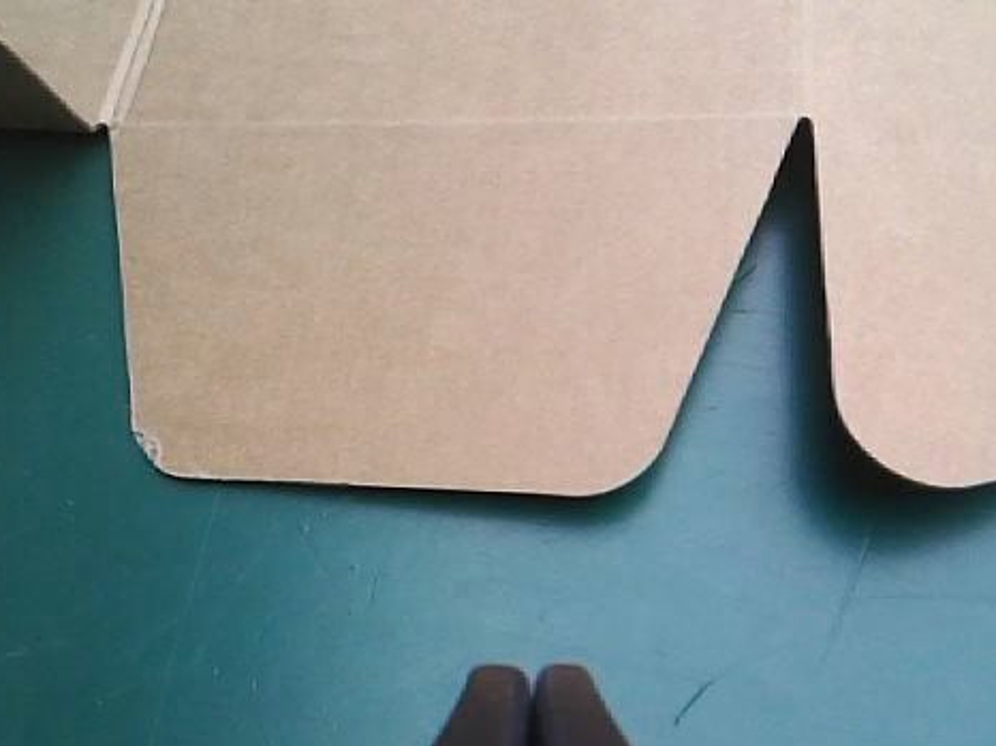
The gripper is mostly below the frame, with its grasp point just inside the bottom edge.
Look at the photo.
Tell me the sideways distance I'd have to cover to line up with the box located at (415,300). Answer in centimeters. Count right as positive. -2.7
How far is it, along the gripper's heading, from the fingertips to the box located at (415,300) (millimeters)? 152
